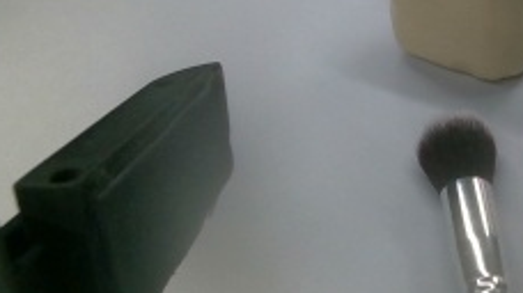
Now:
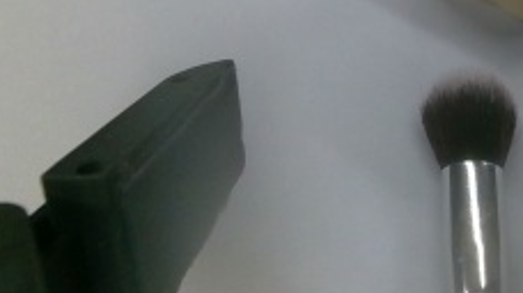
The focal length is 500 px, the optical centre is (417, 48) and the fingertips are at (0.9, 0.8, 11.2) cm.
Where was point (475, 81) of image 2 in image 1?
[460, 116]
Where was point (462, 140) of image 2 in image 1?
[454, 162]
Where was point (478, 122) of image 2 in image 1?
[466, 146]
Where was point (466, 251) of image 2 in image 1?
[469, 247]
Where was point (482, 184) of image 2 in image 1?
[477, 194]
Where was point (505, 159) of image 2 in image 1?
[492, 179]
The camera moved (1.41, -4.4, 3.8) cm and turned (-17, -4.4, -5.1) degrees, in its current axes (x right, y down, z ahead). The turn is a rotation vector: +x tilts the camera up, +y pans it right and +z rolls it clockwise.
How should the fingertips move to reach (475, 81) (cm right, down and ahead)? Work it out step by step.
Match in image 1: (460, 116)
Lens distortion: small
With the camera's turn undone = (460, 116) rotated by (17, 4.4, 5.1) degrees = (500, -28)
Disparity in y = -28 - 81 = -109 px
Pixels from centre = -28 - 48 = -76 px
Depth = (focal length * move down - pixels from centre * move ahead) / disparity = (500 * (-4.4) - (-76) * 3.8) / (-109) = (-2200 - (-288.8)) / (-109) = -1911.2 / (-109) = 17.5 cm
Right of the camera = (x - centre x) * depth / focal length = (475 - 417) * 17.5 / 500 = 2.0 cm
Down from the camera = (y - centre y) * depth / focal length = (81 - 48) * 17.5 / 500 = 1.2 cm
From the fingertips = (right, down, depth) - fingertips = (2.0, 1.2, 17.5) - (0.9, 0.8, 11.2) = (1.1, 0.4, 6.3) cm
Between the fingers? no
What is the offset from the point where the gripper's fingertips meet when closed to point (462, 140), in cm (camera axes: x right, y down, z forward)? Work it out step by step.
Match in image 1: (454, 162)
Lens distortion: small
With the camera's turn undone = (454, 162) rotated by (17, 4.4, 5.1) degrees = (488, 17)
Disparity in y = 17 - 140 = -123 px
Pixels from centre = 17 - 48 = -31 px
Depth = (focal length * move down - pixels from centre * move ahead) / disparity = (500 * (-4.4) - (-31) * 3.8) / (-123) = (-2200 - (-117.8)) / (-123) = -2082.2 / (-123) = 16.9 cm
Right of the camera = (x - centre x) * depth / focal length = (462 - 417) * 16.9 / 500 = 1.5 cm
Down from the camera = (y - centre y) * depth / focal length = (140 - 48) * 16.9 / 500 = 3.1 cm
From the fingertips = (right, down, depth) - fingertips = (1.5, 3.1, 16.9) - (0.9, 0.8, 11.2) = (0.6, 2.3, 5.7) cm
Between the fingers? no
